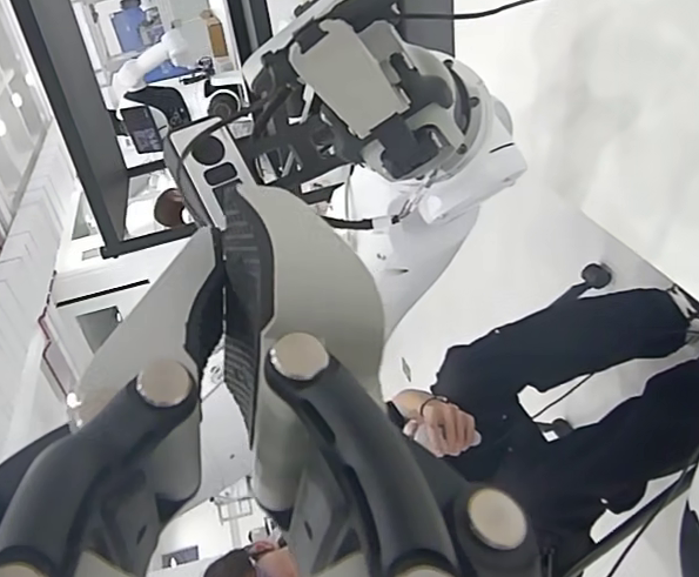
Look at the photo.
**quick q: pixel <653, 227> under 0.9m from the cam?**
Yes

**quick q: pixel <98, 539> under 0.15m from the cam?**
Yes

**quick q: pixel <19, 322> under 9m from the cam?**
Yes

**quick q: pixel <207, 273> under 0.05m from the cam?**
No

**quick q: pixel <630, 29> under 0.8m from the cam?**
Yes

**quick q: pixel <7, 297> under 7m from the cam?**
Yes

